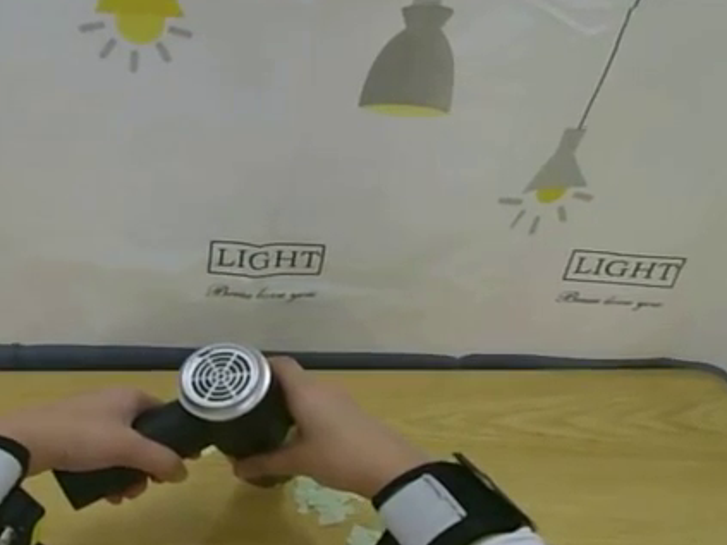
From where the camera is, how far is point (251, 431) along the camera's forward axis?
0.521 metres

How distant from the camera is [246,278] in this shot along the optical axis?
2.191 feet

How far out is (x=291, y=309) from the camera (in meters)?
0.699

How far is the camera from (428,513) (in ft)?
1.362

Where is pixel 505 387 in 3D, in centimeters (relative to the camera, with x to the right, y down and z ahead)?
(11.8, 10.9, 75.5)

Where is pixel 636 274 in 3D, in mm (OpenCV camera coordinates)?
(216, 2, 737)

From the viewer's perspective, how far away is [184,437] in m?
0.492

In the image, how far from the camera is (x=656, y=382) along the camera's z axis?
2.587ft

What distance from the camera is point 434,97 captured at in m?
0.609

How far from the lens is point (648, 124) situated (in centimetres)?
64.2

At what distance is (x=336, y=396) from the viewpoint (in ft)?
1.612

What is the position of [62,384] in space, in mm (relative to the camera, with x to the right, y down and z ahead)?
(-246, 102, 678)

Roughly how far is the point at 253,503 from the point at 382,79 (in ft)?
1.106
